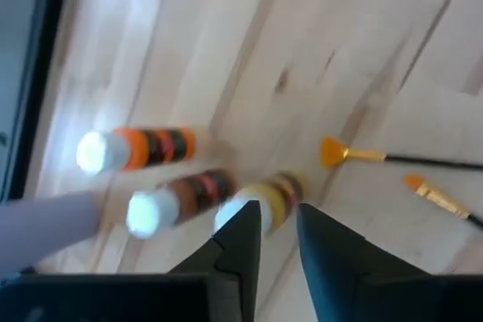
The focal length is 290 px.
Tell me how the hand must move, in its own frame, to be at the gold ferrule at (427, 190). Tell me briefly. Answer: You'd move 114 mm right, 33 mm down and 90 mm forward.
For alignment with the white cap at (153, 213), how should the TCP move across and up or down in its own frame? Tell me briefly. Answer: Move the gripper 71 mm left and 34 mm down.
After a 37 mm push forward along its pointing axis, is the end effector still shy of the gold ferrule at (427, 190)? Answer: yes
